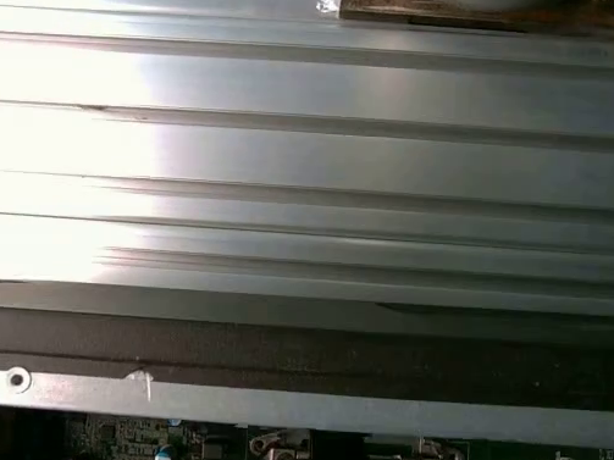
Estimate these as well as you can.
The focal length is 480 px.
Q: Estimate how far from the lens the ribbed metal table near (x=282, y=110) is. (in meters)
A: 0.270 m
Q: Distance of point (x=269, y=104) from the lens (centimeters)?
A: 27.1 cm
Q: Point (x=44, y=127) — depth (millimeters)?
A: 275 mm
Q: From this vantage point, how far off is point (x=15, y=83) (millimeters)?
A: 277 mm
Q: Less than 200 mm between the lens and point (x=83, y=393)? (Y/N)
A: Y
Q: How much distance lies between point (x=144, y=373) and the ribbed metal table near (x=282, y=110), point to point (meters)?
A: 0.206 m
